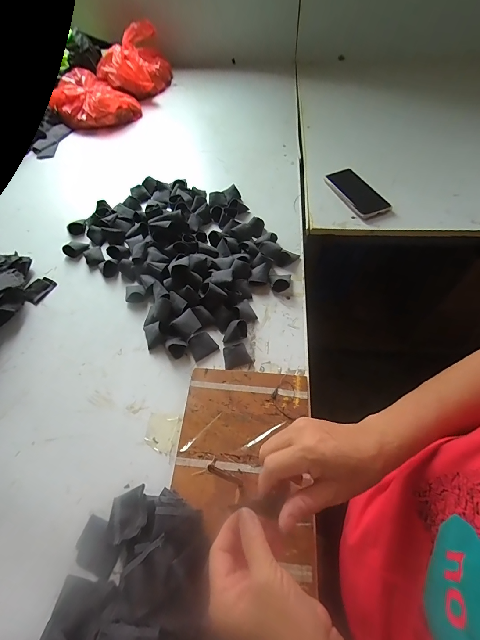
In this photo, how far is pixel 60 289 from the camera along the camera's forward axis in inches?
23.11

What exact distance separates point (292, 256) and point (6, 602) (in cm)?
62.3

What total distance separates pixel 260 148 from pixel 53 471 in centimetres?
82.7

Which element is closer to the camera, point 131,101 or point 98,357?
point 98,357

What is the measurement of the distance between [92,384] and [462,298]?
3.098 feet

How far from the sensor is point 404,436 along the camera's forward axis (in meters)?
0.265

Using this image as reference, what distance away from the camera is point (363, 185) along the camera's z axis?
0.678 metres

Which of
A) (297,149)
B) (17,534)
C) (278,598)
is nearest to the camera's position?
(278,598)

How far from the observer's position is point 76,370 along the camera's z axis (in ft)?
1.613

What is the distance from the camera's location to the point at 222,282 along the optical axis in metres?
0.518

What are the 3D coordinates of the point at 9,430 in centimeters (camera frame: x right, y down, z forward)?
(-34.0, 16.3, 44.5)

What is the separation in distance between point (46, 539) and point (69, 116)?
103.1cm

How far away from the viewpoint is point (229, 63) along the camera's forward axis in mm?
1084

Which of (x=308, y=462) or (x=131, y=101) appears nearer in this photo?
(x=308, y=462)

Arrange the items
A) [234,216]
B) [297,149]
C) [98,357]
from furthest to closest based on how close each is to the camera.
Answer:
1. [297,149]
2. [234,216]
3. [98,357]

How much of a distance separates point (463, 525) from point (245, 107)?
0.951 meters

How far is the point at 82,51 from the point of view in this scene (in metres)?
0.941

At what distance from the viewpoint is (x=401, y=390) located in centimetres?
110.3

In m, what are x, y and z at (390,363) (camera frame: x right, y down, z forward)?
(0.547, 0.159, 1.097)

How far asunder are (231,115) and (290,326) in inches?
26.20

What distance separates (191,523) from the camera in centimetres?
34.8

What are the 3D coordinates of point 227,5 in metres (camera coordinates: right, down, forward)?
(-0.039, -0.988, 0.946)

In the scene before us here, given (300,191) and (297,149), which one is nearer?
(300,191)
